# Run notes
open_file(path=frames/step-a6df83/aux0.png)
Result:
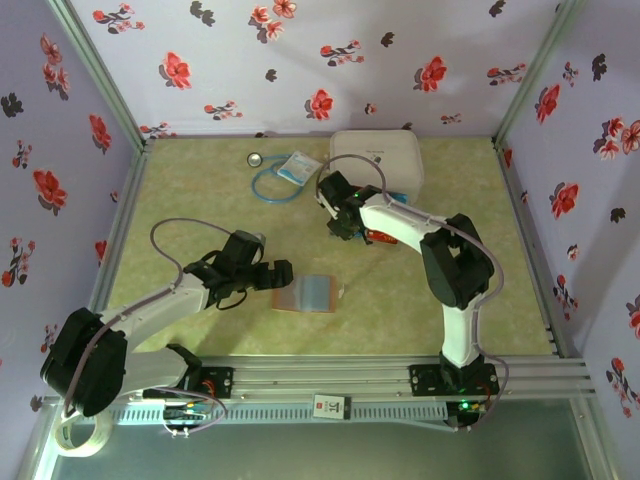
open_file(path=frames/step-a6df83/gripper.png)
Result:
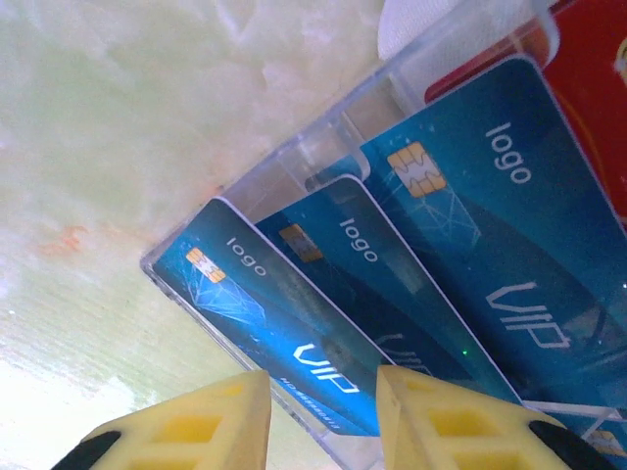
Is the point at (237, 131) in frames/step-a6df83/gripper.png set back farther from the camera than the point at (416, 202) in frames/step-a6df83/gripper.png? yes
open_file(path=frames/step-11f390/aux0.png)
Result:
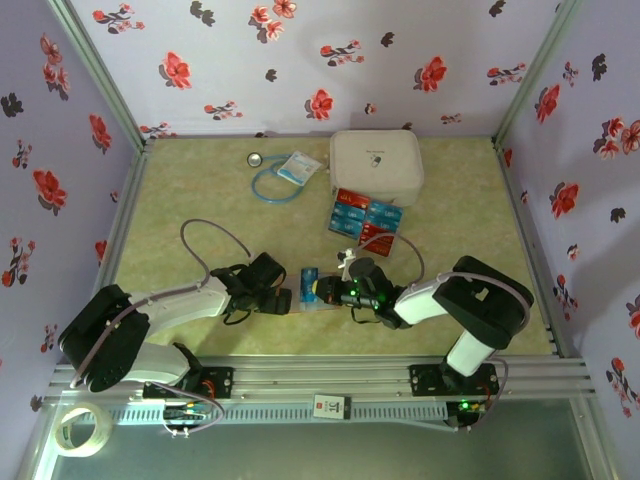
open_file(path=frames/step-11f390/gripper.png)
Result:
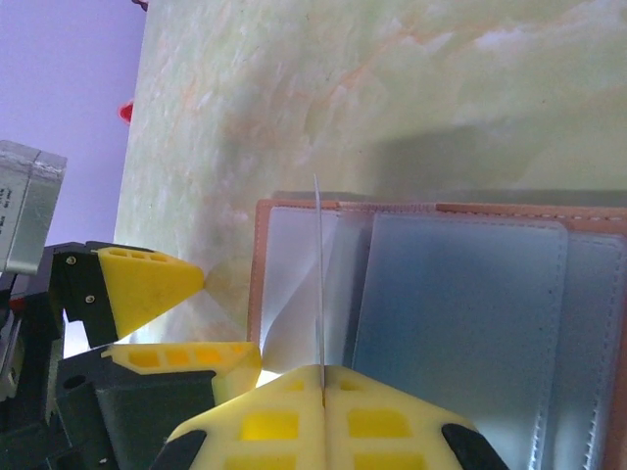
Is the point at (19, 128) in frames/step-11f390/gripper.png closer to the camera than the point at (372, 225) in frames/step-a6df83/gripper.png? no
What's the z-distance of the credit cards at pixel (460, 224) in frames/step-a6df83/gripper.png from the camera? 3.2 inches
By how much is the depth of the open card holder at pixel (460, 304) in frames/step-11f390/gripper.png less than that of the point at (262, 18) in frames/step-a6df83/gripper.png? 1.3 inches
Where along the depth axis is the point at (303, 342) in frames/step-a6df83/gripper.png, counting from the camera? 3.8 inches
